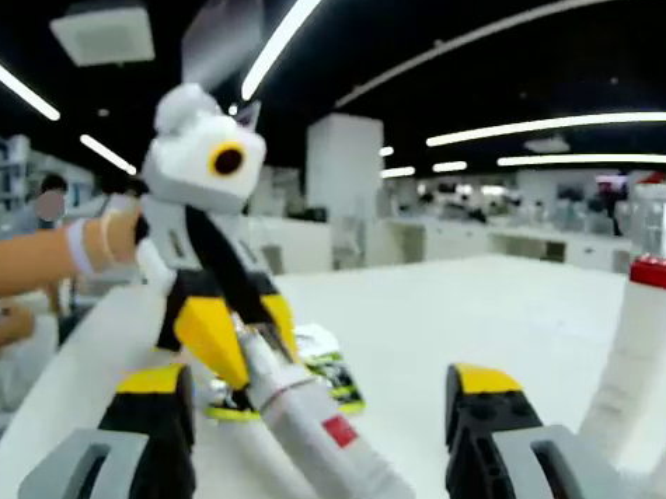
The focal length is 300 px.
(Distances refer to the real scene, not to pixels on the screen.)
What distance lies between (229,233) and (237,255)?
22 millimetres

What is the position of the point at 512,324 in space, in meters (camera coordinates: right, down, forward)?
(0.247, 0.105, 0.348)

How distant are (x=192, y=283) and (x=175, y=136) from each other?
96 millimetres

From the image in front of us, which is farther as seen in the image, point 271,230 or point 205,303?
point 271,230

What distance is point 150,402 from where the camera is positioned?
0.07m

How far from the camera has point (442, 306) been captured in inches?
17.36

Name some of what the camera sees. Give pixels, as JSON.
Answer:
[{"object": "bottle", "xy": [633, 352]}]

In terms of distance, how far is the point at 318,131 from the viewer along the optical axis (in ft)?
15.59

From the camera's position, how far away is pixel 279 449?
15.5 cm

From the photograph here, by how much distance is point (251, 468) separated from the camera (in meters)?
0.14

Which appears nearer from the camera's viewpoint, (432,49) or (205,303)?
(205,303)

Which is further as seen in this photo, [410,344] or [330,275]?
[330,275]

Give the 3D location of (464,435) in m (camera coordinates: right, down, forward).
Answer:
(0.035, 0.049, 0.062)

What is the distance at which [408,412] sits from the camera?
7.65 inches

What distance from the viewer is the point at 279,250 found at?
2067 millimetres

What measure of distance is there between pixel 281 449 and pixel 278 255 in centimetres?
193.7

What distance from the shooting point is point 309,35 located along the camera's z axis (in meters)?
2.79

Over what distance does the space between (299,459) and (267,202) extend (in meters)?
5.35
